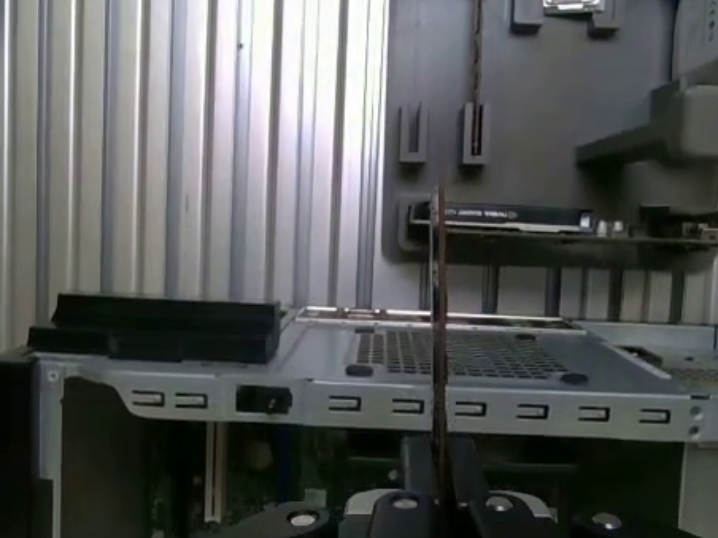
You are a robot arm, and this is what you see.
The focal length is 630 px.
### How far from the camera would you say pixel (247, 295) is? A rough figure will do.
Looks like 39 centimetres.

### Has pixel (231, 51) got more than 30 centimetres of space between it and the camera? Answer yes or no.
Yes

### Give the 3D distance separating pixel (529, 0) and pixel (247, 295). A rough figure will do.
They're about 24 centimetres apart.

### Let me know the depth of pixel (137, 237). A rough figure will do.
About 39 centimetres from the camera.

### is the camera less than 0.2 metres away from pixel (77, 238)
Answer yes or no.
No

